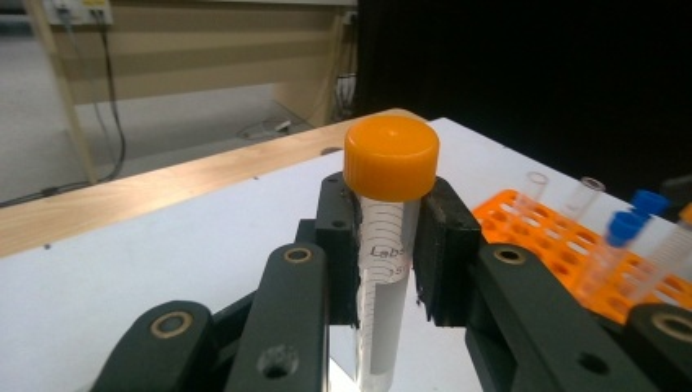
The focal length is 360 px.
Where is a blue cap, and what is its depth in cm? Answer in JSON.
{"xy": [625, 224], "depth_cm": 21.3}
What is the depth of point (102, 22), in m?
1.18
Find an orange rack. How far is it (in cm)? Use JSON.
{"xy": [563, 253], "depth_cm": 30.7}
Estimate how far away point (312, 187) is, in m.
0.42
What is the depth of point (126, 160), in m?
1.59
